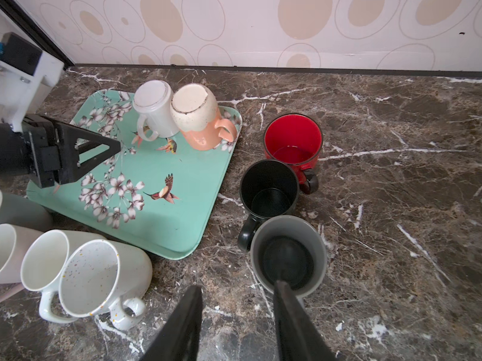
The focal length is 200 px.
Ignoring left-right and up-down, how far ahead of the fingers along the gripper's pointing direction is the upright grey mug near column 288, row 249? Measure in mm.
171mm

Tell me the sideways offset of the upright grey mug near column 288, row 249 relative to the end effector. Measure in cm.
8.1cm right

